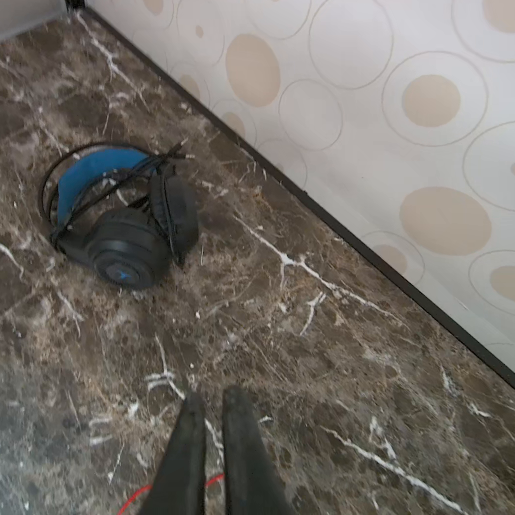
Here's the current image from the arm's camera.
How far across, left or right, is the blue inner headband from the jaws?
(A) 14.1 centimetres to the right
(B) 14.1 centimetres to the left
B
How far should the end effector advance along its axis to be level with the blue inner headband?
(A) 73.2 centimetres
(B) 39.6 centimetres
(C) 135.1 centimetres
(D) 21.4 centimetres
B
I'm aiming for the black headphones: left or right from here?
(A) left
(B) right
A
